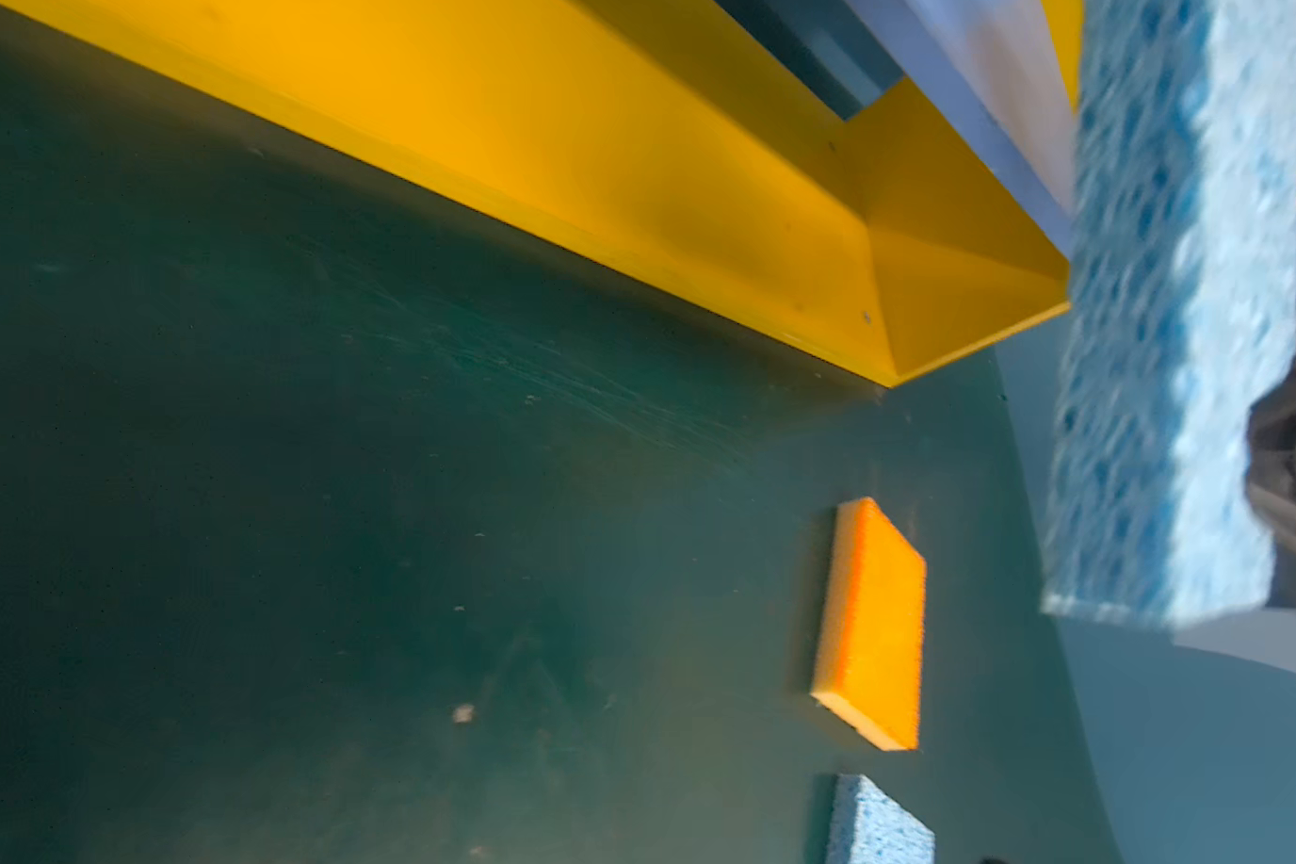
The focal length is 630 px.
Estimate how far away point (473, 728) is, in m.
0.20
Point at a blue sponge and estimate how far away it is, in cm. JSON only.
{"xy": [1186, 250], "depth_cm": 9.4}
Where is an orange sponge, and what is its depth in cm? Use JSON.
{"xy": [866, 677], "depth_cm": 31.6}
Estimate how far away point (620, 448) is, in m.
0.27
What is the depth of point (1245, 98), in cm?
10.1
